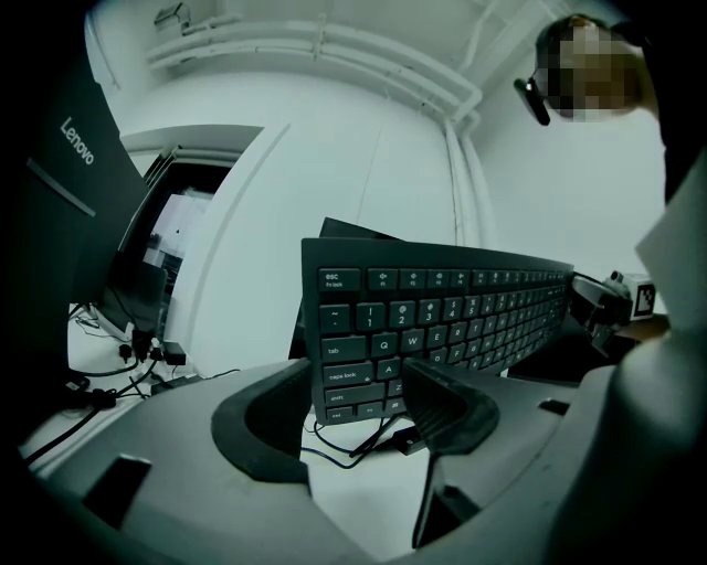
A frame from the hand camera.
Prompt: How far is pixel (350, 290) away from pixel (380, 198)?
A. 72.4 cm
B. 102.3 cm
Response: A. 72.4 cm

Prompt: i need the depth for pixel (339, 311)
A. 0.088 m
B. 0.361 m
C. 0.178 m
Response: A. 0.088 m

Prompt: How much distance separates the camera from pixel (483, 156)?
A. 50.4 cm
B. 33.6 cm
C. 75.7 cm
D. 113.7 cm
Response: D. 113.7 cm

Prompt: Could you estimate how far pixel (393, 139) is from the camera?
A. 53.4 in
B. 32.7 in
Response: B. 32.7 in

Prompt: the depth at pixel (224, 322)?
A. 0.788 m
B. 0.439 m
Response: B. 0.439 m

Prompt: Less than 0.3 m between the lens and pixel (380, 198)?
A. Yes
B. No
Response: B. No

